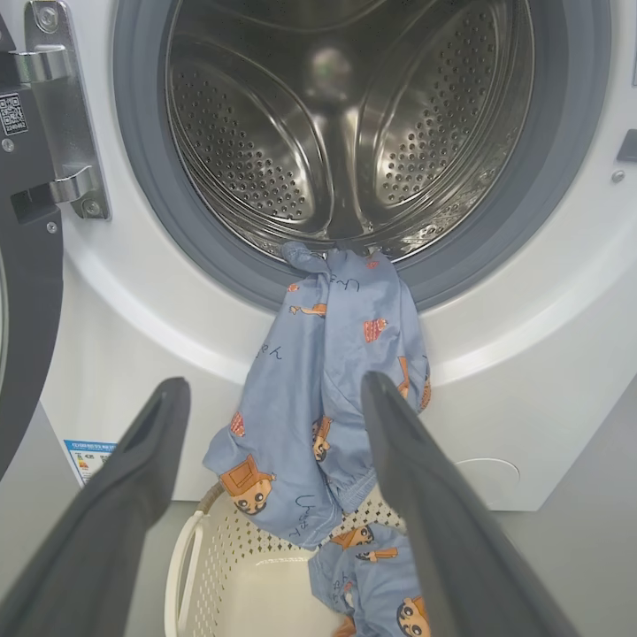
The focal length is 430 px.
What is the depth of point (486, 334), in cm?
38.5
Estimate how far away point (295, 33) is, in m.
0.526
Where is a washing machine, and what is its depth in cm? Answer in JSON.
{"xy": [26, 175], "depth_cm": 25.2}
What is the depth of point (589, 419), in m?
0.432
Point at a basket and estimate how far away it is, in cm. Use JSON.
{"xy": [238, 580], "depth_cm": 48.8}
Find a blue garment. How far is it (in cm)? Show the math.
Position in the image: (289, 458)
Edges: (275, 534), (380, 257)
Size in the image = √((380 - 275)² + (534 - 257)²) = 296 px
Real size ≈ 26.7 cm
Depth = focal length · real size / size in the image = 430 · 26.7 / 296 = 38.8 cm
